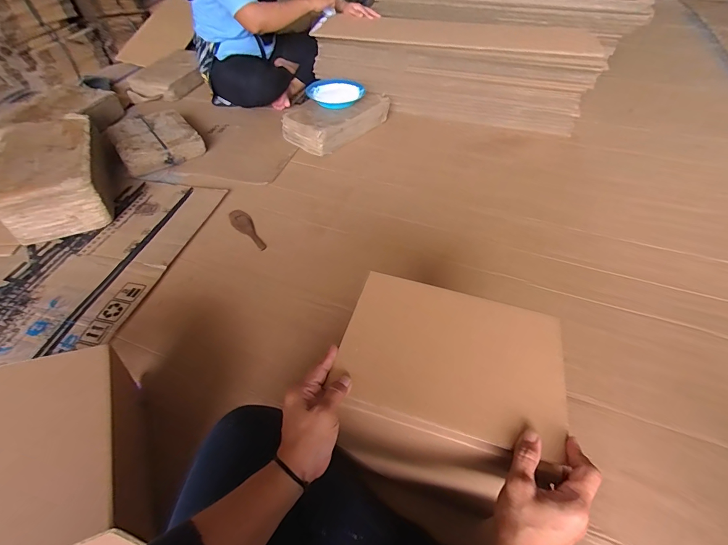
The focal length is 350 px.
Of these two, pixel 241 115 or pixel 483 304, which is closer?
pixel 483 304

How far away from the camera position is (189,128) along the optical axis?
1191 mm

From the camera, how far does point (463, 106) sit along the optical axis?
1304 millimetres

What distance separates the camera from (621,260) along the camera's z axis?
916mm

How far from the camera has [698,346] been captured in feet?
2.387

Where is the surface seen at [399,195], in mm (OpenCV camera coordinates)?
(103, -222, 1003)

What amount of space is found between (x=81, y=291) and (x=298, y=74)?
3.776ft

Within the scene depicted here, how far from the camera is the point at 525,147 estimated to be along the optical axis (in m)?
1.205

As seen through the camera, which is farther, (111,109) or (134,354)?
(111,109)

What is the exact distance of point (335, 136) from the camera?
1.159 m

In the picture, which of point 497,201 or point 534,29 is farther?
point 534,29

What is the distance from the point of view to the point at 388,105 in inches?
50.83

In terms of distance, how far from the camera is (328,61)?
4.391 feet

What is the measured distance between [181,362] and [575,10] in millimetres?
1591

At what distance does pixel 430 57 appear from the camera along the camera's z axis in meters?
1.284

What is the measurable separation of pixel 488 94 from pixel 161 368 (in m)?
1.311

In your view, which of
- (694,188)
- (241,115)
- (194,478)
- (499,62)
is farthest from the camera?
(241,115)

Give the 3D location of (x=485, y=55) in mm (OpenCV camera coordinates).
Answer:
(419, -748, 1198)

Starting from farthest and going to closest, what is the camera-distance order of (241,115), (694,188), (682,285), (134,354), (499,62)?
(241,115) > (499,62) > (694,188) > (682,285) > (134,354)

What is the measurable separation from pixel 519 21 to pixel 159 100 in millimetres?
1397

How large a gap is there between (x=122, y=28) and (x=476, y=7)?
5.262ft

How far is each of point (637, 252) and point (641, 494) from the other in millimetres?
627

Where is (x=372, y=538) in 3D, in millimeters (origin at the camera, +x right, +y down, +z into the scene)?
(10, 346, 452)
